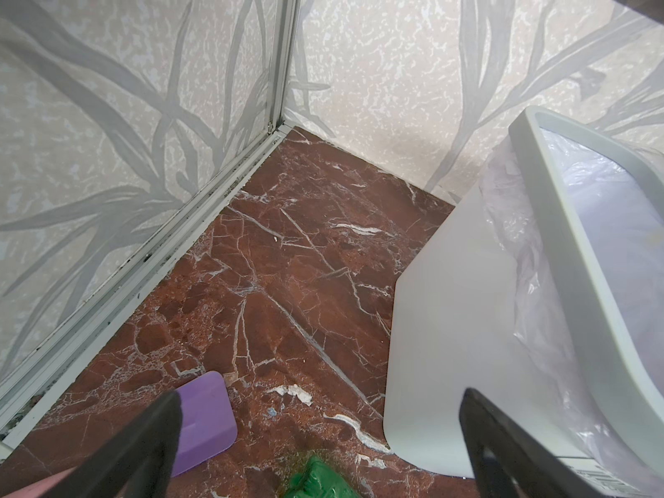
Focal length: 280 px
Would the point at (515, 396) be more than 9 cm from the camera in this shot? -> Yep.
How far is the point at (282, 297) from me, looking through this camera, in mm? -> It's roughly 395 mm from the lens.
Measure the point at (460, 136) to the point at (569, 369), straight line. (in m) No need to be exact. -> Looks like 0.51 m.
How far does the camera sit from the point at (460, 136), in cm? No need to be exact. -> 56 cm.
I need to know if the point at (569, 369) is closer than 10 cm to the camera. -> Nope.
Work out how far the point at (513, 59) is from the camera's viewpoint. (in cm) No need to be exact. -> Depth: 46 cm.
